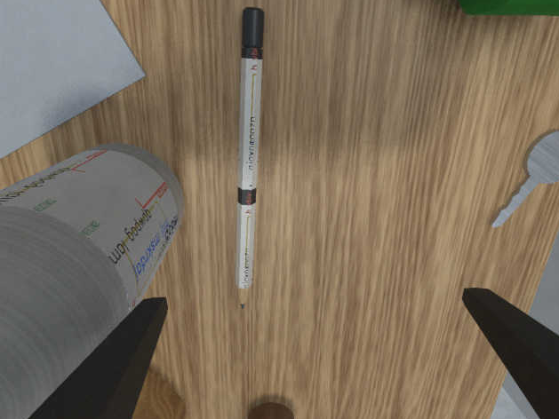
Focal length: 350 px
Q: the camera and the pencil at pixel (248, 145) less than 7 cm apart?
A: no
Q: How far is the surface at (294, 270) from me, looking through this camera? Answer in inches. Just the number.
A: 7.3
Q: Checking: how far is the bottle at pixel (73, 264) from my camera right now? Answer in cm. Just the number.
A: 8.0
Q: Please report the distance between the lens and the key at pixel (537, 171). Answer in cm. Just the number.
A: 16.7
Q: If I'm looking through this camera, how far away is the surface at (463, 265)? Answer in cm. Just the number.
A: 18.9
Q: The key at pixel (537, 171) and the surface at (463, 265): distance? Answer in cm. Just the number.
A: 5.7
